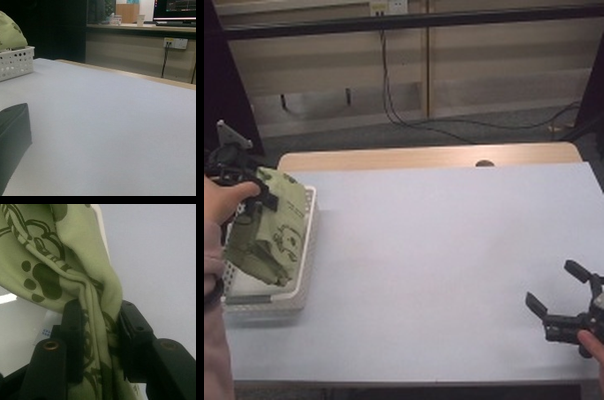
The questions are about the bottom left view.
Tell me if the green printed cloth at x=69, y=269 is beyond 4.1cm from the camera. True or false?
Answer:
True.
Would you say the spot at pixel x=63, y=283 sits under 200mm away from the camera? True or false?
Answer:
True.
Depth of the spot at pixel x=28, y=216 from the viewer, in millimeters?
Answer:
Approximately 105mm.
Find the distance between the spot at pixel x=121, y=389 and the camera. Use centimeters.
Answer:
Approximately 8.7cm.
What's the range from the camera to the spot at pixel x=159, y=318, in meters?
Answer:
Approximately 0.301m.
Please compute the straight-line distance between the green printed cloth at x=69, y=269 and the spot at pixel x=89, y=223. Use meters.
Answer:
Approximately 0.025m.
